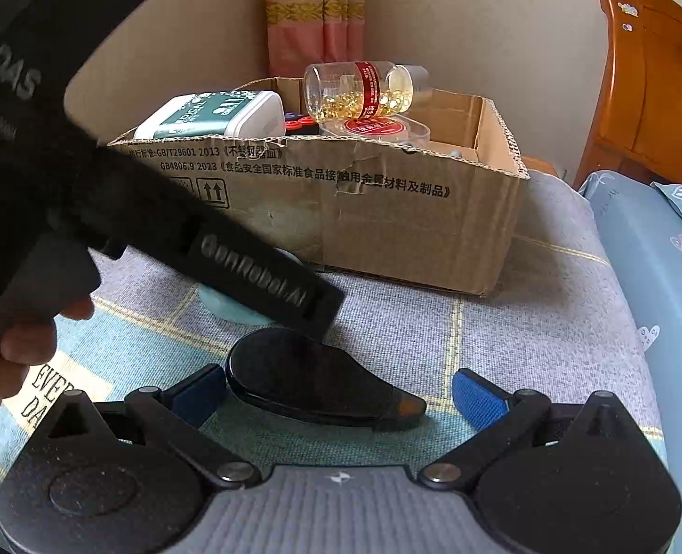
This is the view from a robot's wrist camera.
How far into the scene is point (465, 109), counting from the camera, in centimeters? Roughly is fine. -> The depth is 33 cm.
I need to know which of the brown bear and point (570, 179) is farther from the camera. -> I can't see the brown bear here.
Based on this photo, what's the distance between the black teardrop-shaped case at (315, 381) and point (94, 159), in centimeters? Roughly is fine. -> Around 11 cm, point to point.
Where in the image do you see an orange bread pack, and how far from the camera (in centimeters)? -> I can't tell, because I don't see any orange bread pack.
